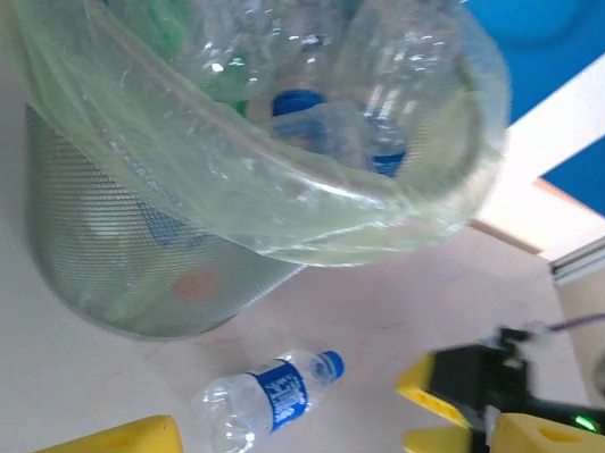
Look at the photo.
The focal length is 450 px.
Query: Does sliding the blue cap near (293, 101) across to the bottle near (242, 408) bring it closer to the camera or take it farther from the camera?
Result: farther
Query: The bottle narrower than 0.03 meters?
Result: no
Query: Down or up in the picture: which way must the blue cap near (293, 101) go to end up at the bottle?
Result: down
